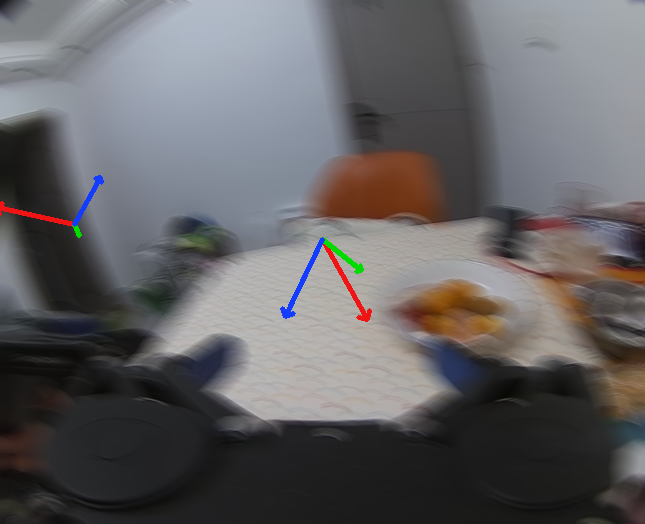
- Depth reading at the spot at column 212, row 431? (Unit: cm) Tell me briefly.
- Maybe 5.5 centimetres.
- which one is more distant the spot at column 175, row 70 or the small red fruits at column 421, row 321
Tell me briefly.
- The spot at column 175, row 70.
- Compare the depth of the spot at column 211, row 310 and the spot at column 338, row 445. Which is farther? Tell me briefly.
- The spot at column 211, row 310 is more distant.
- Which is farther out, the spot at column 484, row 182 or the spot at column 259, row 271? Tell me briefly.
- The more distant is the spot at column 484, row 182.
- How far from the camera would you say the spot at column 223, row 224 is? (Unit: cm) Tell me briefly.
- 212.2 centimetres.
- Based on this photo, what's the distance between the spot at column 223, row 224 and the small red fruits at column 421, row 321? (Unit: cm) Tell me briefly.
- Approximately 200.3 centimetres.
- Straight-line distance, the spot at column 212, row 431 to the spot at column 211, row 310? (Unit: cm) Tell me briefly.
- Around 56.1 centimetres.
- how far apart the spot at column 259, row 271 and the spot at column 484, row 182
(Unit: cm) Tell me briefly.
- Just about 170.7 centimetres.
